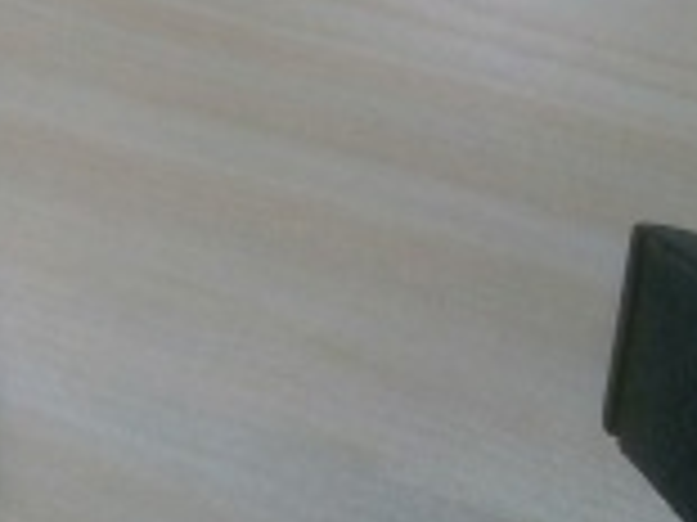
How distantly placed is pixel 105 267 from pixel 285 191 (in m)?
0.034

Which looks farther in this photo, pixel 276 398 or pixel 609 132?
pixel 609 132

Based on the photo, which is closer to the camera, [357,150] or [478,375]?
[478,375]

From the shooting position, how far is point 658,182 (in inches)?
6.77

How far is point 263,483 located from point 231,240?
0.042 meters

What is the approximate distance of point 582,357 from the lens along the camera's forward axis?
0.512 ft

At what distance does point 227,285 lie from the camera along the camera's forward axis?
162 millimetres

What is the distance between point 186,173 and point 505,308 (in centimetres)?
5.9

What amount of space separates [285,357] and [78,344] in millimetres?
34

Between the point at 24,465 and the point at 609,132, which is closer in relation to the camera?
the point at 24,465

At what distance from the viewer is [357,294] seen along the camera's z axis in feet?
0.528

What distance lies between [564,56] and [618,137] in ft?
0.064

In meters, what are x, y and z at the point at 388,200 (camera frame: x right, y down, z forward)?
(0.006, -0.010, 0.170)

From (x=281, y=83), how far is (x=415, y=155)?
0.029 m

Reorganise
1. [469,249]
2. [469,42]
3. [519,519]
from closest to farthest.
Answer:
[519,519] → [469,249] → [469,42]

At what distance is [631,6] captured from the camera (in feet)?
0.626

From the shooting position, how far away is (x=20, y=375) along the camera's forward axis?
0.153 m

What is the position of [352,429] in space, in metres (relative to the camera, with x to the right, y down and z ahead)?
(0.000, 0.025, 0.150)

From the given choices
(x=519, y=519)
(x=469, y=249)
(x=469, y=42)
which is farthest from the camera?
(x=469, y=42)

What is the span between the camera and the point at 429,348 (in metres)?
0.156

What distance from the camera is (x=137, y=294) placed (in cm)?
16.1

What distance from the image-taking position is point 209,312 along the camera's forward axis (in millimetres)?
160

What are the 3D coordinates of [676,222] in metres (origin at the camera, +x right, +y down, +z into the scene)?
(0.051, -0.006, 0.168)
